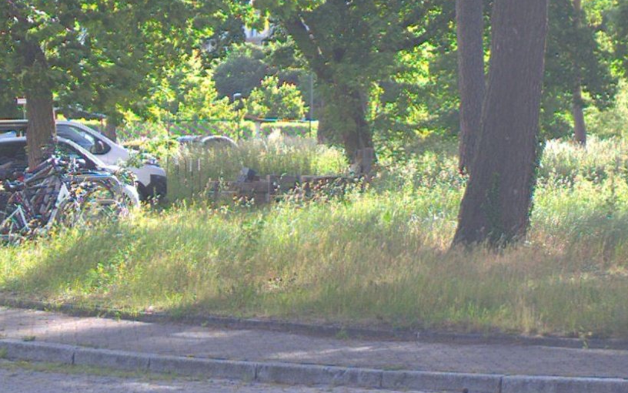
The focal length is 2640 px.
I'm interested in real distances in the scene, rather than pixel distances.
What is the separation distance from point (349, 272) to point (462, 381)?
20.1ft

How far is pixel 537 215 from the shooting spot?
85.0 feet

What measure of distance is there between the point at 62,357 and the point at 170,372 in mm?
1522

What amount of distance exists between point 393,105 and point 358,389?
140 feet

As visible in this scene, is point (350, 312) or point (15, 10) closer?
point (350, 312)

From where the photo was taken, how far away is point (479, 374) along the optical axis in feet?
54.7

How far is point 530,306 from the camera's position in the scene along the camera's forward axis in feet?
61.9

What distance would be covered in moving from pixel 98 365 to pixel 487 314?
2.80 meters

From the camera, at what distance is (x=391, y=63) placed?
57.7 m

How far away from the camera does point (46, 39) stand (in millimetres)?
38529

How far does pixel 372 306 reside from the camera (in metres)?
19.7

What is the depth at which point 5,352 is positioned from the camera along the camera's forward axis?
755 inches

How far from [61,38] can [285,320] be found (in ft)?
59.6

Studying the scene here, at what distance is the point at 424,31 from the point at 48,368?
40224 millimetres

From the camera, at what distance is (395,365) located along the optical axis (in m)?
17.1

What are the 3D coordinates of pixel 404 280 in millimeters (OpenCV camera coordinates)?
(707, 652, 20672)

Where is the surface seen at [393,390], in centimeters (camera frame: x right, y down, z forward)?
(50, 120, 1662)

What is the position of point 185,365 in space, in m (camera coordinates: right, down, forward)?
(-0.86, 1.13, 17.79)

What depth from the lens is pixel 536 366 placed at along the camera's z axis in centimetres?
1697

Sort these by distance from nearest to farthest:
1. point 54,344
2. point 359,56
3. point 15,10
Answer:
1. point 54,344
2. point 15,10
3. point 359,56

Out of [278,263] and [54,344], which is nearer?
[54,344]

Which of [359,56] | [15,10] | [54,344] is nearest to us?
[54,344]
